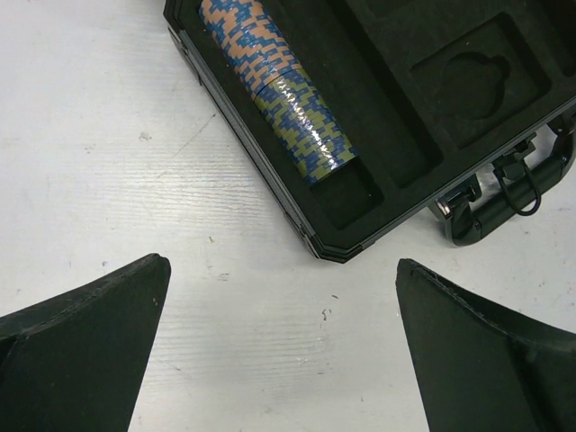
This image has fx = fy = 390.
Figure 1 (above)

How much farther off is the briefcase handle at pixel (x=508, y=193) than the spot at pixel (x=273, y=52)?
59 mm
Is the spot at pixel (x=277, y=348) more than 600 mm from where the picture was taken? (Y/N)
N
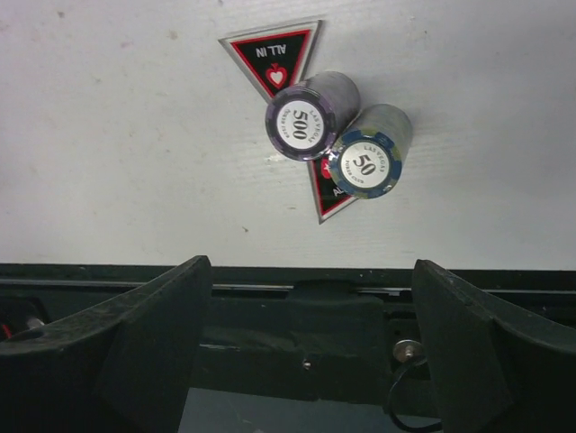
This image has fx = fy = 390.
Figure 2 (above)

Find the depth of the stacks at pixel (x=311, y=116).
204 mm
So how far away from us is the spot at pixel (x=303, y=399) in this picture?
415 mm
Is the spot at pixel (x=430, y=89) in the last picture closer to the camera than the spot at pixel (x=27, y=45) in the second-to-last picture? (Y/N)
Y
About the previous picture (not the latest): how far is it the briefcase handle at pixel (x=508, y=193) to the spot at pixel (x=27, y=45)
379 mm
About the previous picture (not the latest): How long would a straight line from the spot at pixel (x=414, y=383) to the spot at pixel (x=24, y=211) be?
323 mm
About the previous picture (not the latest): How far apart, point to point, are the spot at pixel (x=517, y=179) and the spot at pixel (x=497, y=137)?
48 mm
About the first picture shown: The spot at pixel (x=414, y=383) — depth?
308 mm
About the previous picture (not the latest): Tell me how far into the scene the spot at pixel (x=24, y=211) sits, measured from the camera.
280 mm
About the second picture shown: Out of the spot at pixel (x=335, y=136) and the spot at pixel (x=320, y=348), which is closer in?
the spot at pixel (x=335, y=136)
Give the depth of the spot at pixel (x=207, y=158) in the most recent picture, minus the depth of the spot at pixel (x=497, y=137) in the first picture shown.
46 mm
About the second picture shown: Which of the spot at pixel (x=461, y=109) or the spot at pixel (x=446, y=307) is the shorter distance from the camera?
the spot at pixel (x=446, y=307)
